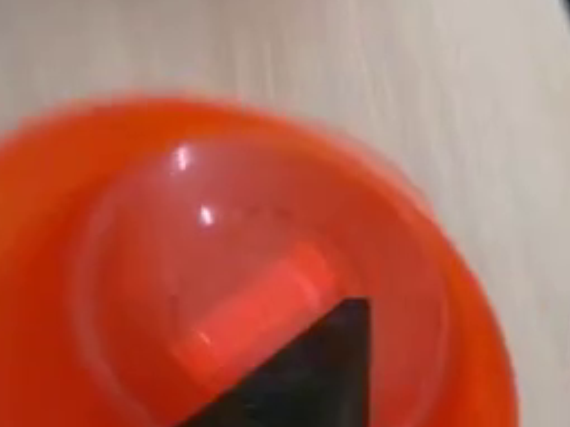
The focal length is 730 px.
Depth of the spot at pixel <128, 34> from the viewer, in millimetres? 237 millimetres
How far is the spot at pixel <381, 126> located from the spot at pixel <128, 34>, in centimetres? 8.5 centimetres
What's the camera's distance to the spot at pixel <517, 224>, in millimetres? 216 millimetres
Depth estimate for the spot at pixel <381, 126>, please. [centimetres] 22.6 centimetres
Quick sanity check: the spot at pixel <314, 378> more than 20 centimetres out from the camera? No
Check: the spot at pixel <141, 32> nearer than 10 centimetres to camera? No
